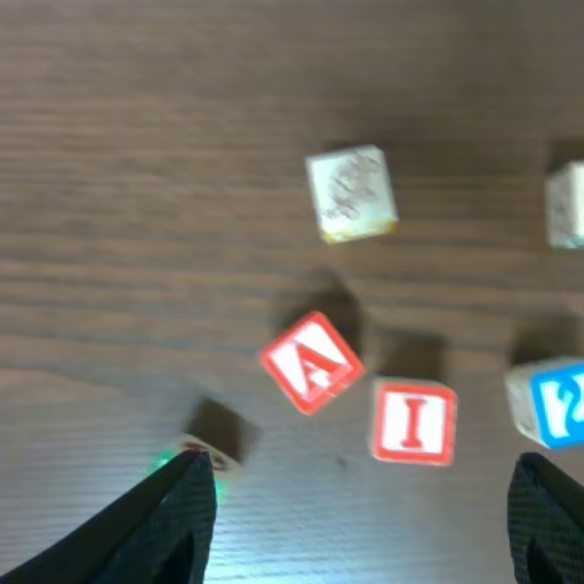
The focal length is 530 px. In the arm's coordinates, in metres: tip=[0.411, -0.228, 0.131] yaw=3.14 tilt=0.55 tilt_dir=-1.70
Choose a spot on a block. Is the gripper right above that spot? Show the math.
Block: at (351, 192)
Where the gripper would land: (333, 403)
Gap right in the image: about 0.007 m
Gap up in the image: about 0.083 m
Image right, in the arm's axes = (cos(yaw), sin(yaw)) = (cos(3.14), sin(3.14)) = (-1.000, 0.002)
Image up, in the arm's axes = (-sin(yaw), cos(yaw)) = (-0.002, -1.000)
Move = gap right * image right + gap up * image up = 0.007 * (-1.000, 0.002) + 0.083 * (-0.002, -1.000) = (-0.007, -0.083) m
Goal = tip + move = (0.411, -0.228) + (-0.007, -0.083) = (0.404, -0.311) m
Length of the move = sqrt((-0.007)^2 + (-0.083)^2) = 0.083 m
Lined up (within 0.02 m)? 0.083 >= 0.02, so no
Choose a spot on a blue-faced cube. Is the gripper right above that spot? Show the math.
Blue-faced cube: at (557, 386)
Where the gripper would land: (333, 403)
Gap right in the image: about 0.089 m
Gap up in the image: about 0.006 m
Image right, in the arm's axes = (cos(yaw), sin(yaw)) = (cos(3.14), sin(3.14)) = (-1.000, 0.002)
Image up, in the arm's axes = (-sin(yaw), cos(yaw)) = (-0.002, -1.000)
Move = gap right * image right + gap up * image up = 0.089 * (-1.000, 0.002) + 0.006 * (-0.002, -1.000) = (-0.089, -0.006) m
Goal = tip + move = (0.411, -0.228) + (-0.089, -0.006) = (0.322, -0.234) m
Length of the move = sqrt((-0.089)^2 + (-0.006)^2) = 0.089 m
Lined up (within 0.02 m)? 0.089 >= 0.02, so no
